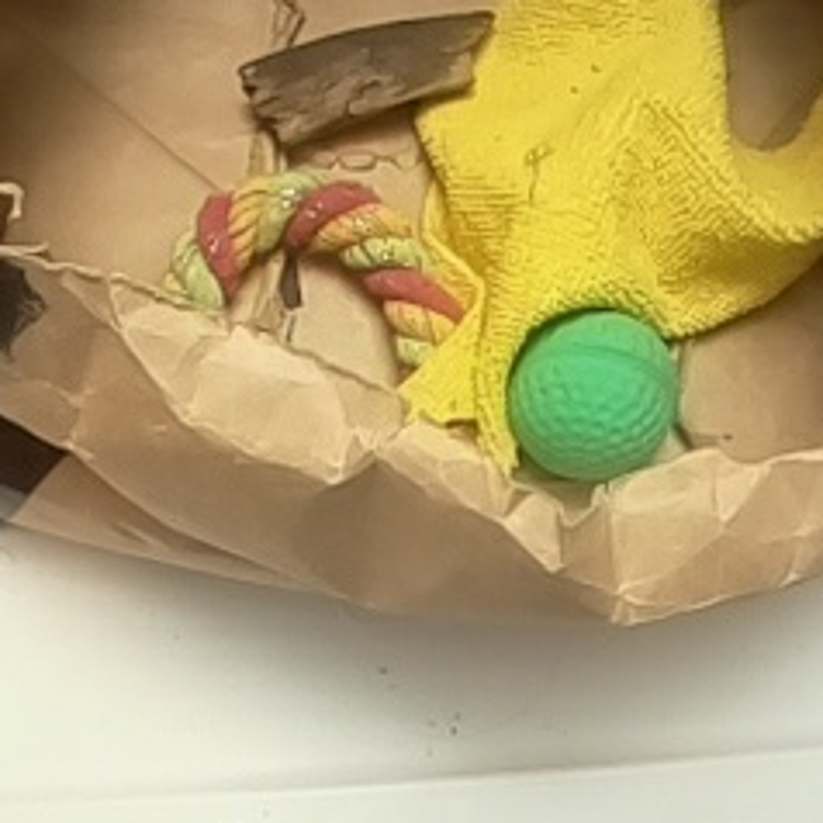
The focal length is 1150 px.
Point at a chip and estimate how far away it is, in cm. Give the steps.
Pixel: (361, 74)
Edges: (250, 111), (490, 32)
Size in pixels = √((490 − 250)² + (111 − 32)²) = 253 px
True size ≈ 6.3 cm
Depth = focal length × true size / size in pixels = 1150 × 6.3 / 253 = 28.6 cm
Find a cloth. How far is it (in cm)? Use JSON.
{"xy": [669, 140], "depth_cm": 25.1}
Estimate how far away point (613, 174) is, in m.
0.25
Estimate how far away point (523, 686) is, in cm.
27.6
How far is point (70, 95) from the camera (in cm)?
28.4
